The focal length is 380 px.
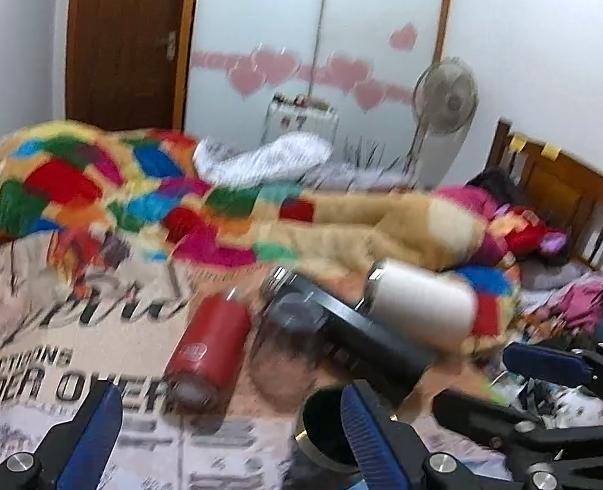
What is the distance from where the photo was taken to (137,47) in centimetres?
232.3

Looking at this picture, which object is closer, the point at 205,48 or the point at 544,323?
the point at 544,323

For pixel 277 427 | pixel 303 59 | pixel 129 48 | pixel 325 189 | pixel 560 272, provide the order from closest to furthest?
pixel 277 427
pixel 325 189
pixel 560 272
pixel 303 59
pixel 129 48

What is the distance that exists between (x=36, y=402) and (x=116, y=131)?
2769mm

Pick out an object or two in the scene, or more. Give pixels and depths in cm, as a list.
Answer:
- patchwork quilt (169, 187): 92.1 cm

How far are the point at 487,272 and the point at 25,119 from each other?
2.580m

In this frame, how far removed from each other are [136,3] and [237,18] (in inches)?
37.56

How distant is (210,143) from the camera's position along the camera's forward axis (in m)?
1.159

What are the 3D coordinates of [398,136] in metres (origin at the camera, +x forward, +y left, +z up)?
(2.381, -0.648, 0.711)

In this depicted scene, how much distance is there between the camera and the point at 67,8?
6.583 ft

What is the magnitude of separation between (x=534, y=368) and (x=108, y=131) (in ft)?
9.888

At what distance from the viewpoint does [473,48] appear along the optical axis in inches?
73.03

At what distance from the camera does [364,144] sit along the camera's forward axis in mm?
2366

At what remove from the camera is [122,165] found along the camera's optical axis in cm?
91.8

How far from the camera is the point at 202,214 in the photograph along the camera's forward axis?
0.821 m

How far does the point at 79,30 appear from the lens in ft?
6.995

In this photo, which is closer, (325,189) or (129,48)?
(325,189)

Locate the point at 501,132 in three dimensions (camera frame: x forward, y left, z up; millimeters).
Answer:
(1603, -980, 553)
